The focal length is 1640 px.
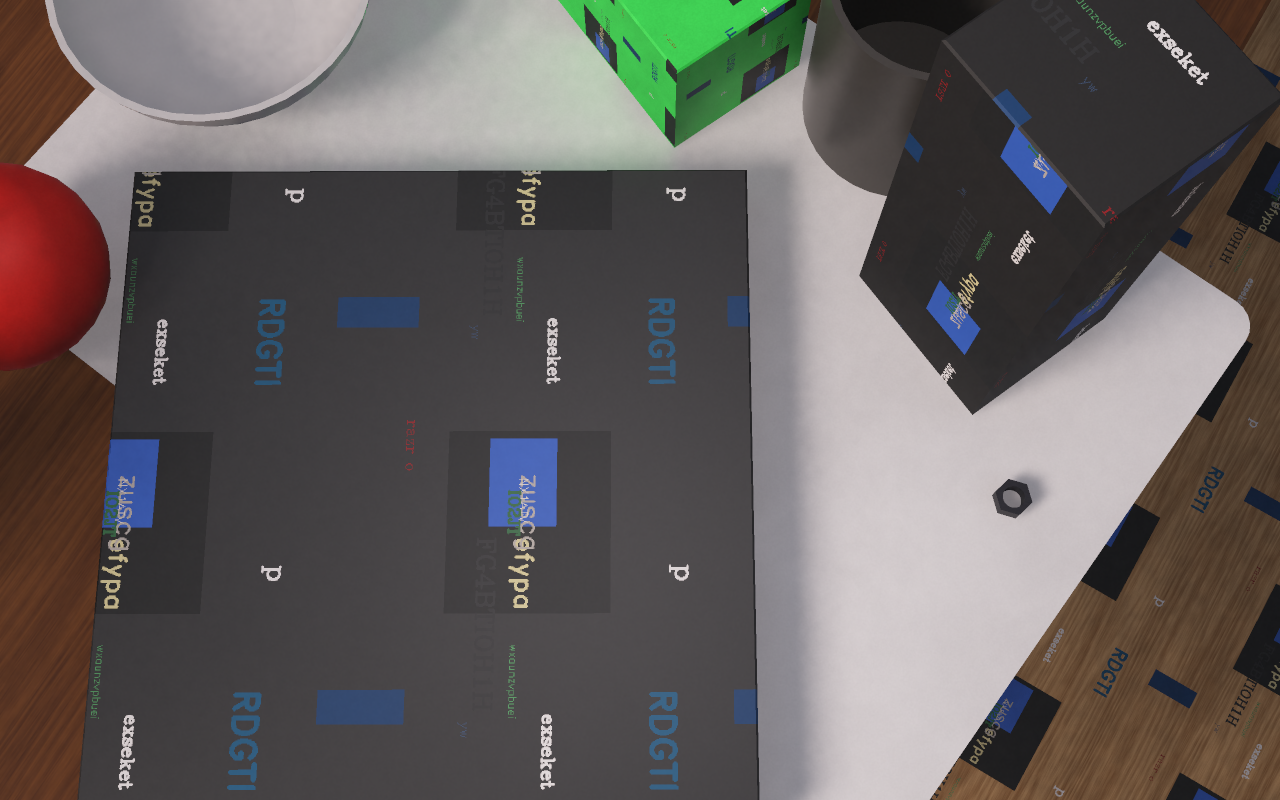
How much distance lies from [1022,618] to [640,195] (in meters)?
0.223

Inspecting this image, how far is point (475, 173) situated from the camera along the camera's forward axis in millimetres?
657

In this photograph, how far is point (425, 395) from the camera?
2.071 ft

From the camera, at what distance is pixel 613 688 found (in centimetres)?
60.0

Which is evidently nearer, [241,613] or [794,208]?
[241,613]

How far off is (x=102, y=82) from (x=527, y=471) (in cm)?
23.1

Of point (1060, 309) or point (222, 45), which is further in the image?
point (222, 45)

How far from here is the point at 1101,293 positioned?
1.921ft

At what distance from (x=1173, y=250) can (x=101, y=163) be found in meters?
1.236

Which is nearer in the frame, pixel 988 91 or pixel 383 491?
pixel 988 91

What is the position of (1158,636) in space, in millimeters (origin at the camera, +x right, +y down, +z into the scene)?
(490, 224, 1548)

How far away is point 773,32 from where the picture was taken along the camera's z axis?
646 mm

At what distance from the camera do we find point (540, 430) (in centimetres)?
62.7

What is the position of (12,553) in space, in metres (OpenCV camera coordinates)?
(-0.245, 0.060, 0.640)

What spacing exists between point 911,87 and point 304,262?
24.4cm

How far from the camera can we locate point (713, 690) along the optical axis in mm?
599

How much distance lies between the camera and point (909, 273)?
2.023ft
